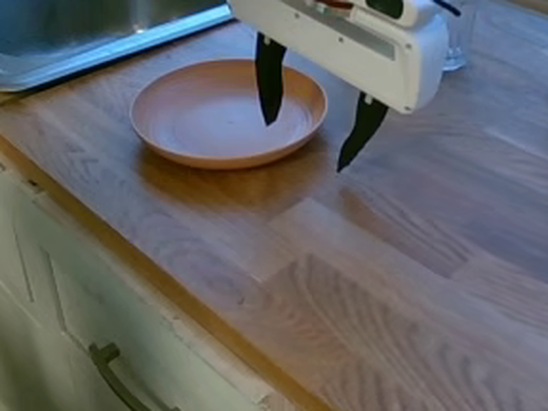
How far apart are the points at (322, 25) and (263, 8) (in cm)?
6.1
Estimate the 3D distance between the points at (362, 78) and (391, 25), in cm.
6.3
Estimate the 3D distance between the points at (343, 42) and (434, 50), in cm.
7.6
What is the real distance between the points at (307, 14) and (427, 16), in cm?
11.2
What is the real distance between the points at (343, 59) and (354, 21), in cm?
3.5
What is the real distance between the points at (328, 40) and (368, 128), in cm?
8.3
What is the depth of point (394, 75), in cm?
56.9
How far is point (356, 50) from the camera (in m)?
0.583
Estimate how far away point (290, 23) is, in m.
0.615
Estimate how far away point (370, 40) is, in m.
0.574
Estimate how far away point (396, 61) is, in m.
0.563
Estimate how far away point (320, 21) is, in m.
0.594
